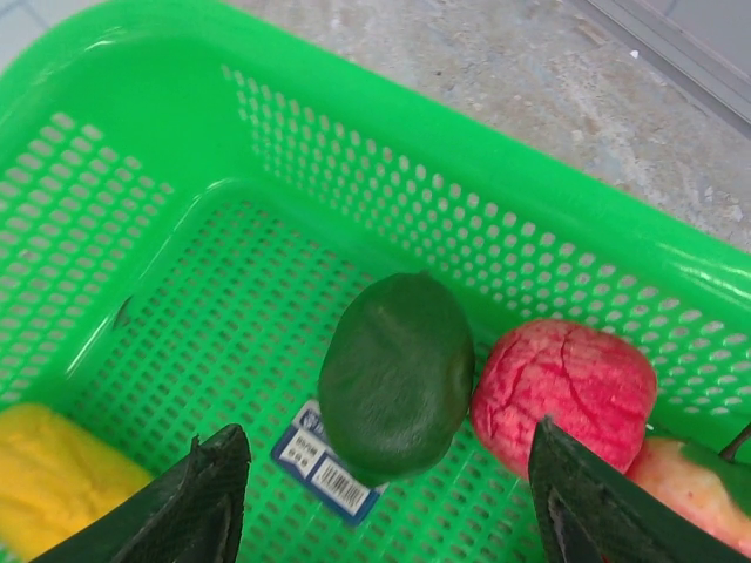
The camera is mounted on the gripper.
**Question:** To make space for a caption beside the red fruit seen at (565, 370), away from the dark green fruit seen at (394, 384), should the image be padded on the left or right edge?
**Answer:** right

**Question:** If the dark green fruit seen at (394, 384) tows the red fruit seen at (565, 370) behind it, which way is the pair heading in the image, right or left?
**Answer:** left

